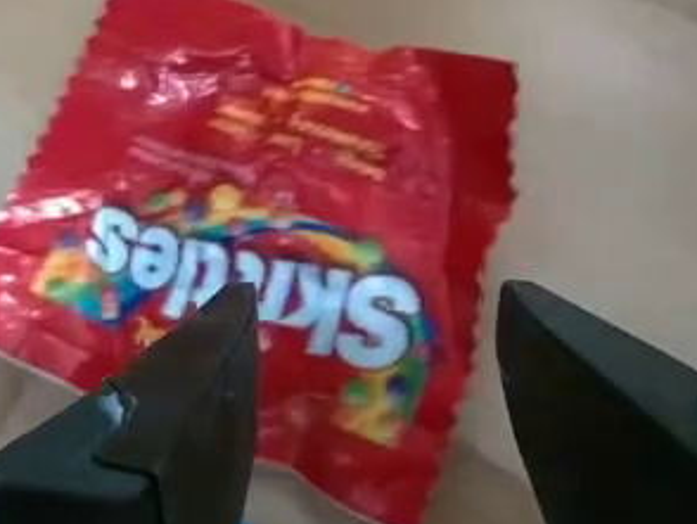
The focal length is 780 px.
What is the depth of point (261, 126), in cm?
13.1
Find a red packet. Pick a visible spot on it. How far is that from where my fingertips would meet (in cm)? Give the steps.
Where the fingertips would meet: pixel (397, 323), depth ≈ 10.9 cm
Red packet: pixel (269, 157), depth ≈ 12.9 cm
Ahead = object depth - fingertip depth = 12.9 - 10.9 = 2.0 cm
Right of the fingertips ≈ -1.9 cm
Down from the fingertips ≈ -2.4 cm
Straight-line distance = √(ahead² + right² + down²) = √(2.0² + (-1.9)² + (-2.4)²) = 3.7 cm
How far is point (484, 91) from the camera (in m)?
0.125
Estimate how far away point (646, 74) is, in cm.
13.1
